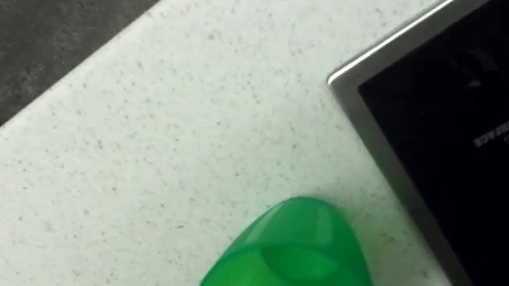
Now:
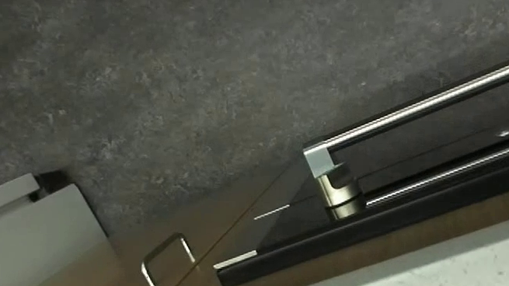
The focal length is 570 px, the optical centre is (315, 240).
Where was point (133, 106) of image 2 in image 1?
[47, 28]
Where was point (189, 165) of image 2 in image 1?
hidden
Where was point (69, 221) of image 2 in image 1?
hidden
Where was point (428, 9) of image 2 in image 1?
out of view
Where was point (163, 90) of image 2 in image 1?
[75, 3]
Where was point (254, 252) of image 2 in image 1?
hidden
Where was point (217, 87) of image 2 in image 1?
out of view
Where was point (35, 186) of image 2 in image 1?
out of view
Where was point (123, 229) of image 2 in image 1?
hidden
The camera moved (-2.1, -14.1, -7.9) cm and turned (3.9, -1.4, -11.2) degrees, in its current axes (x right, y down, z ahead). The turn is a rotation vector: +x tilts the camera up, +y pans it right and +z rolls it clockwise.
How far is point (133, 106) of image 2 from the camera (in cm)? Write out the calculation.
Match in image 1: (47, 28)
Lens distortion: small
Without the rotation = (47, 28) rotated by (-3.9, 1.4, 11.2) degrees = (111, 28)
Parallax in y = 28 - 106 = -78 px
Pixels from centre = 28 - 240 = -212 px
Depth = (focal length × move down - pixels from centre × move ahead) / parallax = (570 × (-14.1) - (-212) × (-7.9)) / (-78) = (-8037 - 1674.8) / (-78) = -9711.8 / (-78) = 124.5 cm
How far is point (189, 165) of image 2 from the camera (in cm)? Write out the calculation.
Match in image 1: hidden, so can't triangulate
Depth by eye ≈ 129.3 cm
